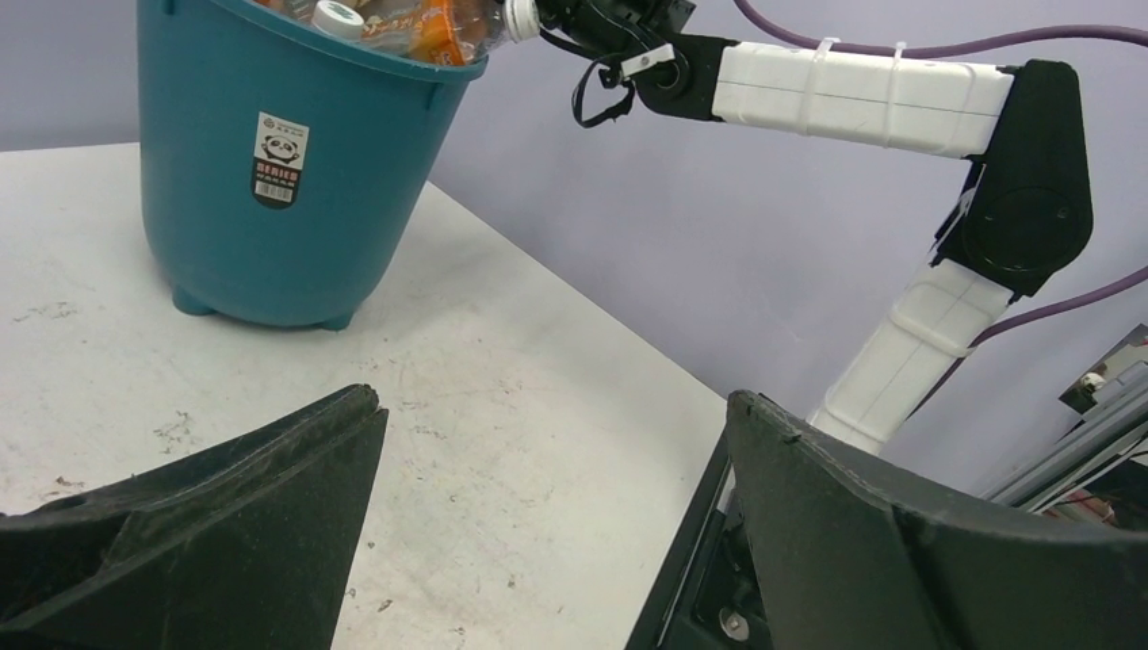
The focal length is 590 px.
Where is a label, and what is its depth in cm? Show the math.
Position in the image: (280, 136)
Endpoints: (253, 157), (302, 166)
Span in the image = √((302 - 253)² + (166 - 157)²) = 50 px
Actual span ≈ 3.2 cm
Distance = focal length · actual span / span in the image = 590 · 3.2 / 50 = 37.8 cm
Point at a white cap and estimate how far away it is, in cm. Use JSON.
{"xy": [524, 27], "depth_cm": 43.6}
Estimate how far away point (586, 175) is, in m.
0.816
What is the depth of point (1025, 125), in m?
0.346
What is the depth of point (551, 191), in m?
0.848
